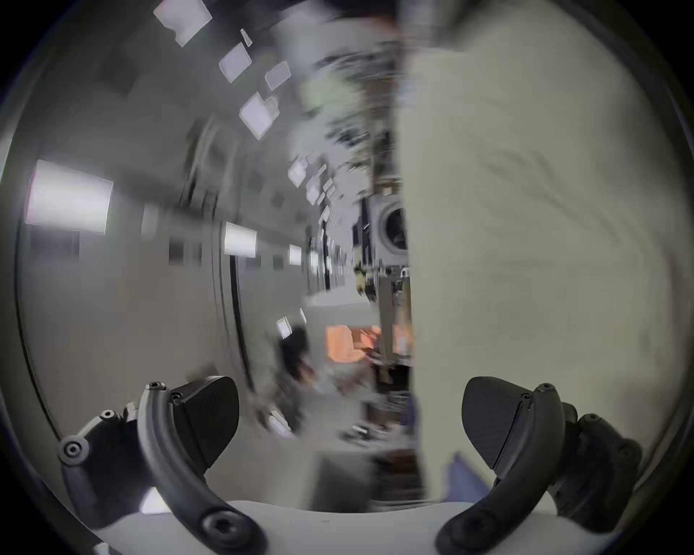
**camera to point (423, 184) distance pls
A rough figure will do.**
about 0.6 m

**camera to point (316, 336) distance pls
A rough figure will do.**
about 6.6 m

**camera to point (347, 314) distance pls
A rough figure will do.**
about 6.6 m

**camera to point (525, 279) distance pls
A rough figure will do.**
about 0.2 m

**camera to point (315, 356) distance pls
A rough figure will do.**
about 6.6 m

**camera to point (318, 326) distance pls
A rough figure will do.**
about 6.6 m

